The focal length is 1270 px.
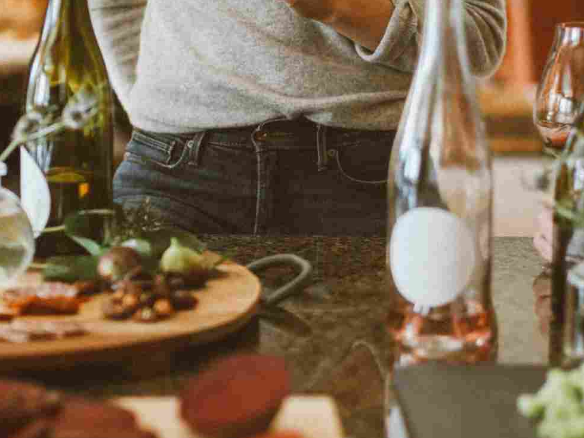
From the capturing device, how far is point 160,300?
3.23 ft

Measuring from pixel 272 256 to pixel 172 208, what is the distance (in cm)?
53

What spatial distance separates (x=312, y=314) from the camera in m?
1.09

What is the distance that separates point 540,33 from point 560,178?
3.38m

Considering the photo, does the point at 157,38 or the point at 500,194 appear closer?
the point at 157,38

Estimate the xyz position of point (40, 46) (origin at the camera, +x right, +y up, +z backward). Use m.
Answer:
(-0.26, 0.18, -1.27)

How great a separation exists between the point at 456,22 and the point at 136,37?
1120 mm

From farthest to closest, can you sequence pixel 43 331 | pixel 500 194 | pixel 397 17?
pixel 500 194
pixel 397 17
pixel 43 331

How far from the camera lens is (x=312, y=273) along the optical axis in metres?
1.24

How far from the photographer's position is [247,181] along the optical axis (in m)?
1.70

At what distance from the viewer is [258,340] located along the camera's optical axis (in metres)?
1.01

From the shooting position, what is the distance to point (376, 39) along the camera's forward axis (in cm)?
156

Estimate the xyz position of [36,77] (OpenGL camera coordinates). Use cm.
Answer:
(-26, 14, -128)

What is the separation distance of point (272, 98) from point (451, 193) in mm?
720

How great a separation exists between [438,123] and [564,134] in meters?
0.34

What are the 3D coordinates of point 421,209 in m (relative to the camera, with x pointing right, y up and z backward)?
(0.09, 0.01, -0.93)

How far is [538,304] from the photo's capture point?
115 cm

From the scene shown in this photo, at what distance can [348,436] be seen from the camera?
2.61 feet

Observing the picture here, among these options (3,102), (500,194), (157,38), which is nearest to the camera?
(157,38)

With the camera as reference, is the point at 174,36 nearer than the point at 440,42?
No

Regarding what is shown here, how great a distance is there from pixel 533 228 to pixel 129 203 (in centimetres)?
310

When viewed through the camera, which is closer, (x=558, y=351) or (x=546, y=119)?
(x=558, y=351)

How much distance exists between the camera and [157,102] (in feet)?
5.82
